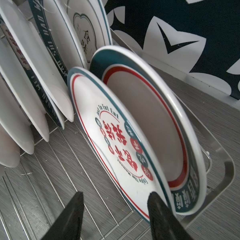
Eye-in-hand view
Query: After a 9 cm push forward along its pointing axis, is the end effector still shy of the racked plate at (91, 99)? (yes/no)
Result: yes
Query: Identify whether the racked plate at (91, 99) is left or right of the gripper in the image.
Result: left
